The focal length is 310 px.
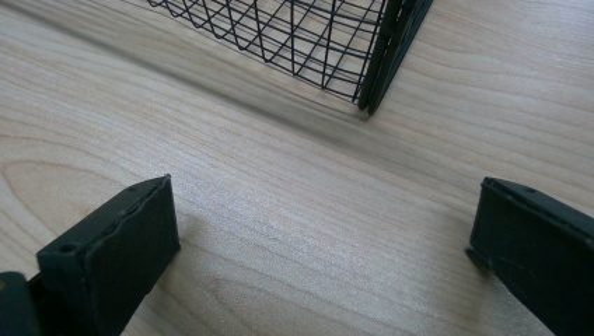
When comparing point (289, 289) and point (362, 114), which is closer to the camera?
point (289, 289)

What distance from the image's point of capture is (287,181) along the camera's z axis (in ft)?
0.368

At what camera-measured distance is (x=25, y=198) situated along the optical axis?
0.107 m

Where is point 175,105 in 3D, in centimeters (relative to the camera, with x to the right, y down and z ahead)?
(-5.0, -2.6, 12.7)

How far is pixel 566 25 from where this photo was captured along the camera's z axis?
0.510 feet

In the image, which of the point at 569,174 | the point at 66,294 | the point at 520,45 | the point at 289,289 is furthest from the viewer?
the point at 520,45

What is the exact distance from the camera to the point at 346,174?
0.375ft

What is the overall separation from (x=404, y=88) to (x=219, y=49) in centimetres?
8.7

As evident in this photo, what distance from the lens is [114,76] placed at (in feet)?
0.436

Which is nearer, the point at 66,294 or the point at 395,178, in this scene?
the point at 66,294

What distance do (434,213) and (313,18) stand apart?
0.370 ft

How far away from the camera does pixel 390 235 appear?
10.4 centimetres

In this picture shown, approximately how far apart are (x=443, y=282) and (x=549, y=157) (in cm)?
7.1

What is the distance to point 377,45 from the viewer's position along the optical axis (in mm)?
97

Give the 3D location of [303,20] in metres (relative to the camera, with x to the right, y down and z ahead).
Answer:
(0.003, -0.075, 0.155)

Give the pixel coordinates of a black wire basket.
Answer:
(315, 42)

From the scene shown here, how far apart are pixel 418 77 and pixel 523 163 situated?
2.16 inches

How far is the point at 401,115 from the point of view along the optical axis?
12.8 centimetres
